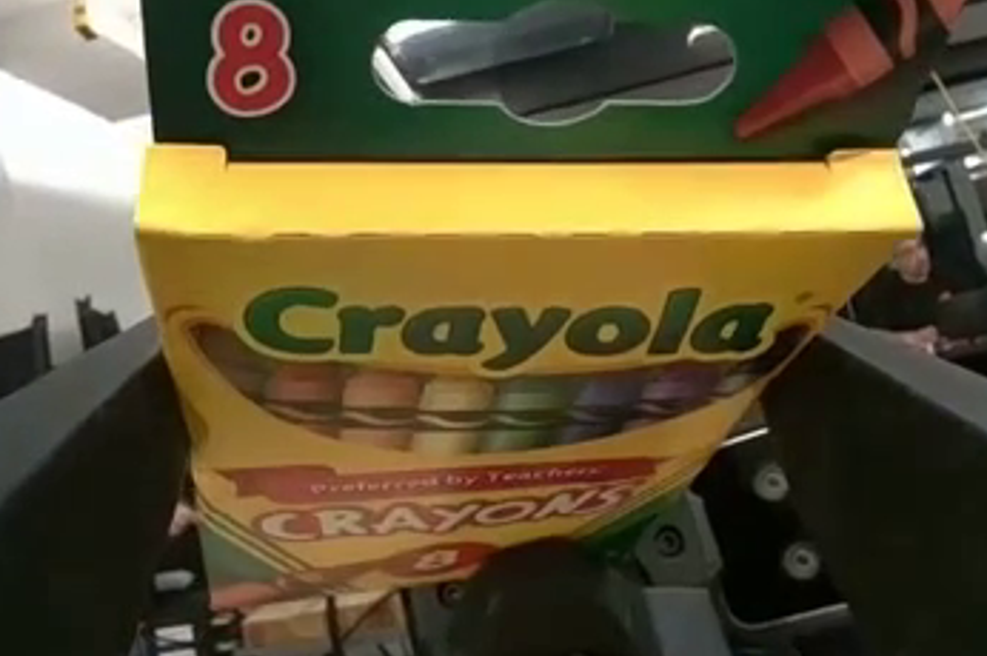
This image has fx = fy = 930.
Input: Measure how far the box at 497,349 is from the gripper's fingertips. Measure in m. Reply in plain English.
Output: Straight-line range from the fingertips to the box at 497,349: 0.017 m.
